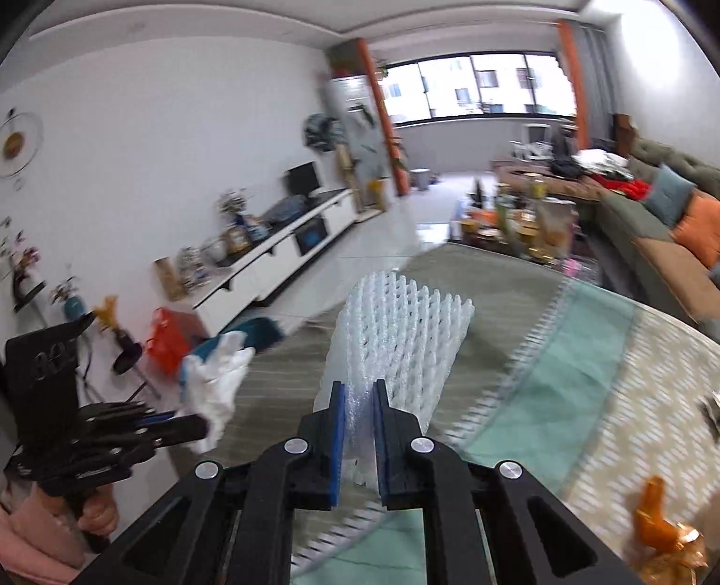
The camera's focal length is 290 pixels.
<question>What is the depth value of the spot at pixel (469,84)?
1. 3.4 m 2. 0.9 m 3. 6.6 m 4. 1.8 m</question>
<answer>1</answer>
<question>Report the point-to-point distance between the spot at pixel (177,239) and the spot at pixel (469,84).
1. 2.5 m 2. 1.4 m 3. 4.5 m</question>
<answer>3</answer>
<question>distance camera the spot at pixel (242,274)
1. 3.5 m 2. 0.8 m 3. 1.7 m 4. 7.2 m</question>
<answer>3</answer>
<question>Report the depth value at the spot at pixel (300,146).
1. 2.7 m 2. 10.9 m 3. 22.0 m 4. 5.4 m</question>
<answer>1</answer>
<question>need distance the spot at pixel (120,371) to the spot at pixel (304,241)
1. 1.6 m 2. 7.7 m 3. 3.5 m 4. 16.8 m</question>
<answer>1</answer>
<question>The spot at pixel (120,371) is it farther from camera than the spot at pixel (177,239)?
1. No 2. Yes</question>
<answer>1</answer>
<question>At what distance from the camera does the spot at pixel (152,124) appear?
1. 2.3 m 2. 1.3 m 3. 0.7 m 4. 0.4 m</question>
<answer>2</answer>
<question>Distance of the spot at pixel (300,146) relative to the spot at pixel (152,124)?
1. 2.9 m 2. 1.6 m</question>
<answer>2</answer>
